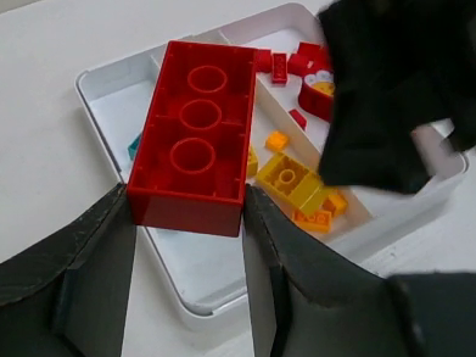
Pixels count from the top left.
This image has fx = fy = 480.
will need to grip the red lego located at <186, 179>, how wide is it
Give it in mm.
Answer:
30 mm
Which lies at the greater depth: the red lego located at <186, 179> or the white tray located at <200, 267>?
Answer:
the white tray
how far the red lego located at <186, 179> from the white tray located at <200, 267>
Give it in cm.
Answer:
26.5 cm
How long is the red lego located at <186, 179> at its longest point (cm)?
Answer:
6.0 cm
